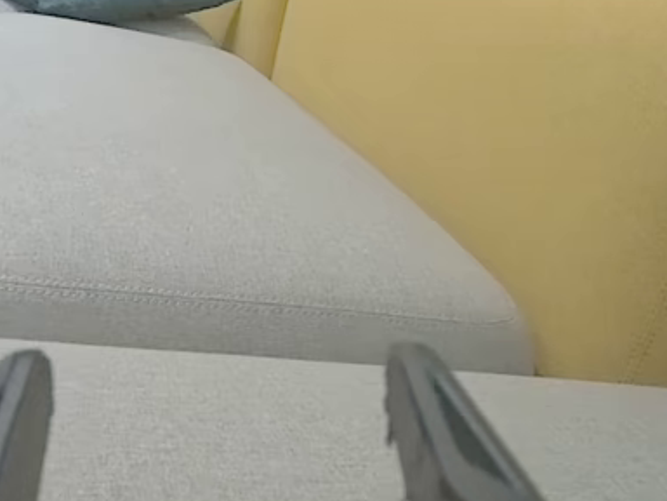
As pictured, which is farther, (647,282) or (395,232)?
(395,232)

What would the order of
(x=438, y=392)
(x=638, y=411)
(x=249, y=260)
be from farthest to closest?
(x=249, y=260) → (x=638, y=411) → (x=438, y=392)

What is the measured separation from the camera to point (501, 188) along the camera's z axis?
91.0 centimetres

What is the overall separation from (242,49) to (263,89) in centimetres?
51.4

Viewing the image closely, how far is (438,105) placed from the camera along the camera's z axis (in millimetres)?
1061

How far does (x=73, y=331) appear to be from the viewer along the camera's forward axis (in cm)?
58.6

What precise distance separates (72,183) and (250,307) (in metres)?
0.194

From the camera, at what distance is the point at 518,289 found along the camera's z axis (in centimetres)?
86.1

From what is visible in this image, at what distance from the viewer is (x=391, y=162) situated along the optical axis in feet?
3.774

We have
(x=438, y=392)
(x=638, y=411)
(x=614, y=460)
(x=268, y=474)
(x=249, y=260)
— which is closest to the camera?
(x=438, y=392)

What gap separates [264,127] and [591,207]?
0.418 meters

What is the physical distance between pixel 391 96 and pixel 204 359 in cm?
77.8

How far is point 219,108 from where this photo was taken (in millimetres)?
1072

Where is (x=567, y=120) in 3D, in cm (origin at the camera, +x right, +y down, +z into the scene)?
(21.4, -12.0, 83.7)

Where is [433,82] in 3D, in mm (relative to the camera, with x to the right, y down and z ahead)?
(118, -204, 1079)

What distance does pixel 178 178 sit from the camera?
76.0cm

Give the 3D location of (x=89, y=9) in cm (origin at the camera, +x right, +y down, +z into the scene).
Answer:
(-45.8, -45.4, 157.7)

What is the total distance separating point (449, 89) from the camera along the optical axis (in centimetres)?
104.4

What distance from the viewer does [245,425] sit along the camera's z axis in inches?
15.77

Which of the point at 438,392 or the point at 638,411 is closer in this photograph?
the point at 438,392

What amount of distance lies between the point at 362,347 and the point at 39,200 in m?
0.283
